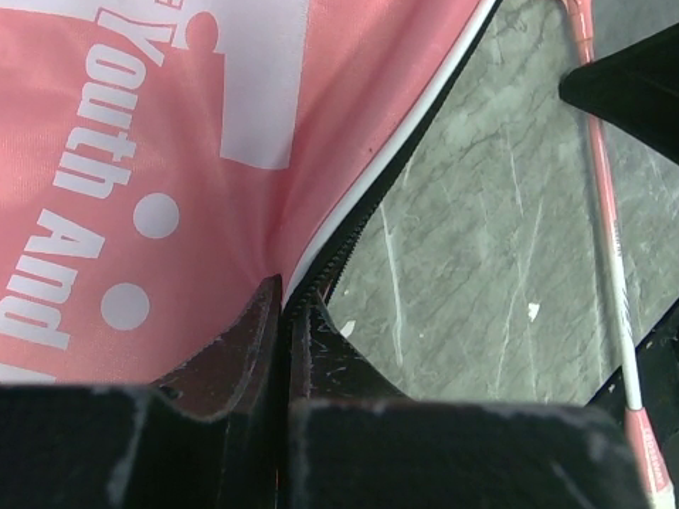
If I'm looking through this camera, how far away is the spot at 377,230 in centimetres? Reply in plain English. Close to 23.0 cm.
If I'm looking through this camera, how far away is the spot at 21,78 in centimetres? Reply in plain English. Close to 16.2 cm.
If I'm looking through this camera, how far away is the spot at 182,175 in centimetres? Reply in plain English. Close to 17.7 cm.
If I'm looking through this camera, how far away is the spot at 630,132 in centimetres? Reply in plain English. Close to 24.6 cm.
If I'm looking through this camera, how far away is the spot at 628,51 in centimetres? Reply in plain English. Close to 23.8 cm.
